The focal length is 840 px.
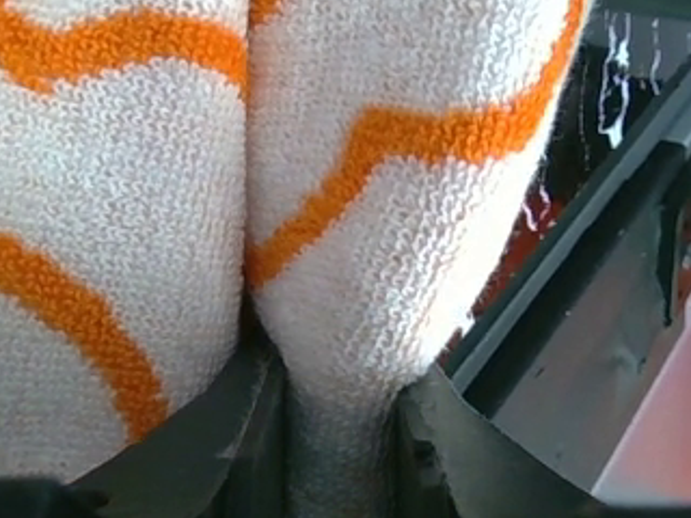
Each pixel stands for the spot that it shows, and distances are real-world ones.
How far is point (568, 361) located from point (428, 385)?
0.715 ft

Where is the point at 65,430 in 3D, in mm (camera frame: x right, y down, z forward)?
(-38, 23, 114)

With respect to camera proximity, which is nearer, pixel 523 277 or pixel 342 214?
pixel 342 214

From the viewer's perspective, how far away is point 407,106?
106 mm

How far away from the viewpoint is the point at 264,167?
0.117 metres

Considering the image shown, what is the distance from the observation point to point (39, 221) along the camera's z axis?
10.5 centimetres

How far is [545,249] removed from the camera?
0.283 metres

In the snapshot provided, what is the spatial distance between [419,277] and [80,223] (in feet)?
0.145

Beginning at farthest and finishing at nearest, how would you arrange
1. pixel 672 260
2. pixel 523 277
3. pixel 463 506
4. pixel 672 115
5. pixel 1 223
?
pixel 672 260
pixel 672 115
pixel 523 277
pixel 1 223
pixel 463 506

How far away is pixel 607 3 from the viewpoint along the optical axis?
0.546 ft

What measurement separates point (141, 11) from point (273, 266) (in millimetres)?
38

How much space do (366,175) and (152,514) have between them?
2.15 inches

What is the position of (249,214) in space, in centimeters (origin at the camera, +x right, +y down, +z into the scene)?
(-1.4, -0.6, 12.1)

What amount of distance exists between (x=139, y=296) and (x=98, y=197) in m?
0.015

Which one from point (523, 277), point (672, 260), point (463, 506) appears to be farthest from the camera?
point (672, 260)

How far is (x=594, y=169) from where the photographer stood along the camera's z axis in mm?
292

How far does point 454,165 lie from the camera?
107mm

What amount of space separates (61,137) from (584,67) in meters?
0.198

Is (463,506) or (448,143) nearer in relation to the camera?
(463,506)

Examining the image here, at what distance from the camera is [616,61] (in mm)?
283

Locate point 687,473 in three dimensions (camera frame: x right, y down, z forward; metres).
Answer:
(0.233, 0.146, 0.570)

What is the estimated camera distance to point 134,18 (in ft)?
0.339
